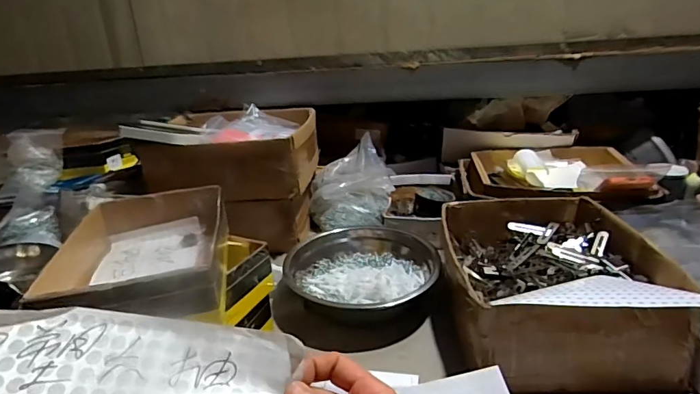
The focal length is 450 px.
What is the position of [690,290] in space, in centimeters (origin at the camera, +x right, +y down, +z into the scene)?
(38.5, 10.6, 53.3)

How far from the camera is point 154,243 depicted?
0.614m

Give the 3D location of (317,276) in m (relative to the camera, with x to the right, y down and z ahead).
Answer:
(-0.056, 0.134, 0.768)

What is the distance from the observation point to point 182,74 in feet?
3.331

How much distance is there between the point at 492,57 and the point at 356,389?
811 mm

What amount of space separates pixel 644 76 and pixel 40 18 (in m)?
1.307

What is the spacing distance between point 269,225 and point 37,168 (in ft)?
1.650

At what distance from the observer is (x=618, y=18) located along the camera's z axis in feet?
2.849

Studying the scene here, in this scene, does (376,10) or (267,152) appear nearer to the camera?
(267,152)

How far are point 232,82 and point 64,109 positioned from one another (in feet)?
1.480

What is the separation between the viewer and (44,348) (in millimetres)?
291

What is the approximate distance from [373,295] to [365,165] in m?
0.347

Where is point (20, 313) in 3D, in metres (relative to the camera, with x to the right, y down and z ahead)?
(-0.226, 0.080, 0.302)

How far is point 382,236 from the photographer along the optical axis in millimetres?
759

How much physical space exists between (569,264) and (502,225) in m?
0.141

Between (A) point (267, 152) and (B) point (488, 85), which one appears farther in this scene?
(B) point (488, 85)

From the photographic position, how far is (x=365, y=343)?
72.0 cm

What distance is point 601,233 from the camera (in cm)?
70.6

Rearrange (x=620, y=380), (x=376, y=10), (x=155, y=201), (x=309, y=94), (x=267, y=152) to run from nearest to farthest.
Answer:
(x=620, y=380) < (x=155, y=201) < (x=267, y=152) < (x=376, y=10) < (x=309, y=94)

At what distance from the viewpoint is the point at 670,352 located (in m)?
0.526

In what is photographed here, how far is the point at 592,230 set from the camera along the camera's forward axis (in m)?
0.707

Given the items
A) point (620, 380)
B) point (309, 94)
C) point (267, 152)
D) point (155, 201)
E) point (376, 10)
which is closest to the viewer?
point (620, 380)
